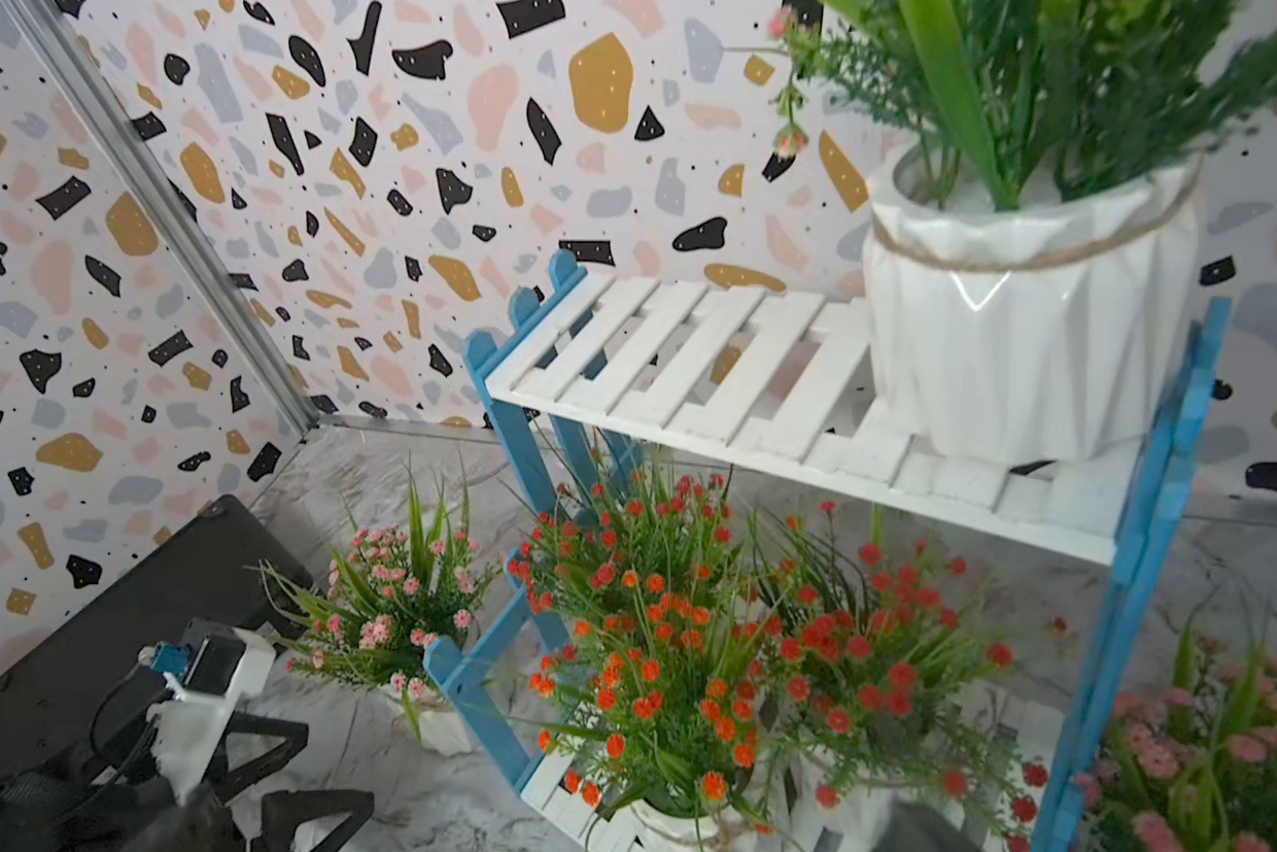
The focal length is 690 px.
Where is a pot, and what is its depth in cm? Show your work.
Position in the image: (1021, 308)
Opposite edges: (1023, 462), (1034, 179)
Span in the image = √((1034 − 1023)² + (462 − 179)²) = 283 px
Physical span ≈ 8.3 cm
Distance = focal length × physical span / span in the image = 690 × 8.3 / 283 = 20.2 cm
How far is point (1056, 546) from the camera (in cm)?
21.5
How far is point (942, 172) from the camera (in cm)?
21.5
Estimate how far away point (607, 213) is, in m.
0.59
